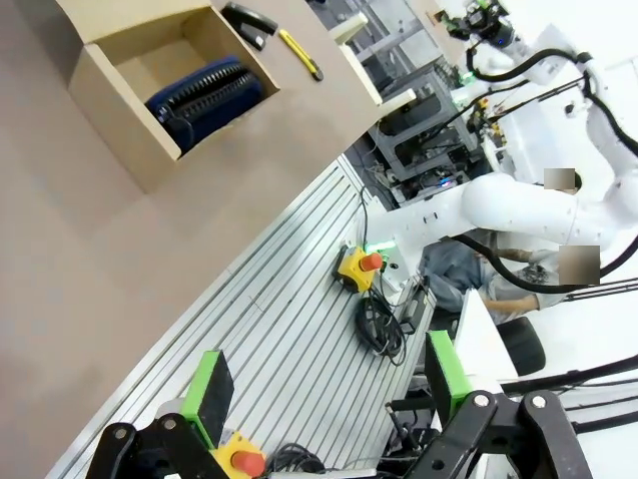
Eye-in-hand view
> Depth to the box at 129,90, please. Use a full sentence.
The distance from the camera to the box at 129,90 is 33.0 cm.
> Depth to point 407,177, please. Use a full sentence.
The distance from the camera to point 407,177 is 250.8 cm.
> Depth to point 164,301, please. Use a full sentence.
The distance from the camera to point 164,301 is 38.9 cm.
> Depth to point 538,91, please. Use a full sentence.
The distance from the camera to point 538,91 is 224.7 cm.
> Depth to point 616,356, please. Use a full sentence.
The distance from the camera to point 616,356 is 173.2 cm.
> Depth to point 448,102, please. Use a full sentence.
The distance from the camera to point 448,102 is 209.6 cm.
